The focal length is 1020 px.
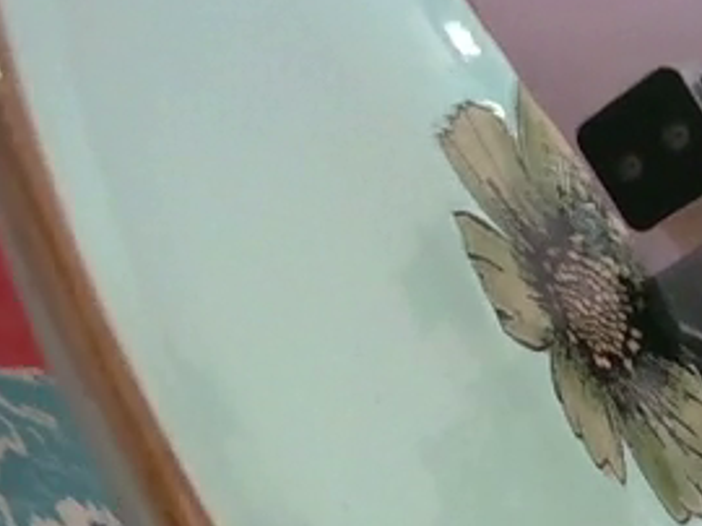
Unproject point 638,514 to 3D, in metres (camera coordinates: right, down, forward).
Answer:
(0.054, 0.047, 0.184)

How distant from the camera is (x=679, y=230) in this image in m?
0.312

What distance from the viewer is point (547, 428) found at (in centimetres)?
16.8

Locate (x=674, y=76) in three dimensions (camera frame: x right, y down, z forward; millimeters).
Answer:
(97, -56, 303)

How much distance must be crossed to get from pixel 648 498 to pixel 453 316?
64mm

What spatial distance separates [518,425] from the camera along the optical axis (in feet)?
0.522

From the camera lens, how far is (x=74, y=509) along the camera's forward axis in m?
0.330

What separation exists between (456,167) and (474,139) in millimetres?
14

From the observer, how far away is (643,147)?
0.312 meters

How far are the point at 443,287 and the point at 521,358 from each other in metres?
0.023

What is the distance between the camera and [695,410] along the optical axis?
8.57 inches

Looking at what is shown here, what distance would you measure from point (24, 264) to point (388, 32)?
124 mm

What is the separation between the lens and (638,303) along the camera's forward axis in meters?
0.221

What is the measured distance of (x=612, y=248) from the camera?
0.732 ft

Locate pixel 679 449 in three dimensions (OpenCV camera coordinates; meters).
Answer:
(0.070, 0.039, 0.208)

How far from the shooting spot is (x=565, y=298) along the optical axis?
202 mm
